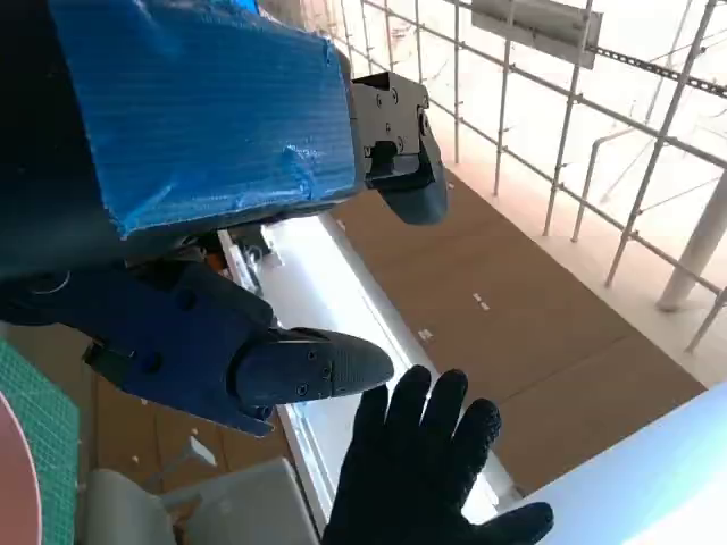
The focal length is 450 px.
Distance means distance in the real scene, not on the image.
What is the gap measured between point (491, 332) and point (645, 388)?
2.227 ft

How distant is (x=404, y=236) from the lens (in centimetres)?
271.5

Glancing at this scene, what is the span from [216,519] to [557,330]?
1.656m

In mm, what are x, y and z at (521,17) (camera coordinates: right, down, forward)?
(973, -1570, 2687)

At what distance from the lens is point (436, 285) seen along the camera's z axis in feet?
7.953

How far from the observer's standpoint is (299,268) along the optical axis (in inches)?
110.18

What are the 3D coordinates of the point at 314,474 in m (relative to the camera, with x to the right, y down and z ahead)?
(-0.191, 0.791, 1.765)

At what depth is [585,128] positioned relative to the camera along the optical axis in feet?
8.928

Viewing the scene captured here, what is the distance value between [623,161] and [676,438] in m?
2.174

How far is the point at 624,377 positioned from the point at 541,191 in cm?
161.0

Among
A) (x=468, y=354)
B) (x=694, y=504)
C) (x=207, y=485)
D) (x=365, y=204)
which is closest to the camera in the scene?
(x=694, y=504)

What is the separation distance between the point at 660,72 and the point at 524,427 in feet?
6.190

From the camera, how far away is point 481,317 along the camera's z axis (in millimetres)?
2239

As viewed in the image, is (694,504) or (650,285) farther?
(650,285)

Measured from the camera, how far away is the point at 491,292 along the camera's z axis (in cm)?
234.1

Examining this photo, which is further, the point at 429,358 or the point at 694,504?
the point at 429,358

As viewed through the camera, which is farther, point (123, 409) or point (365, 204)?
point (365, 204)

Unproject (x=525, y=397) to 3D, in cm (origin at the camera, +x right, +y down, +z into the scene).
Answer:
(70.5, 53.0, 191.6)

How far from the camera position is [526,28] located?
2684 millimetres

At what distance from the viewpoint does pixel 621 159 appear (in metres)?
2.598

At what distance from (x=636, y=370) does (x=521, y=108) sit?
1946 millimetres

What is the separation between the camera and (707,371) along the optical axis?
82.92 inches

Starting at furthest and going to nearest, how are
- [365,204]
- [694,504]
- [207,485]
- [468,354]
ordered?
[365,204] → [468,354] → [207,485] → [694,504]
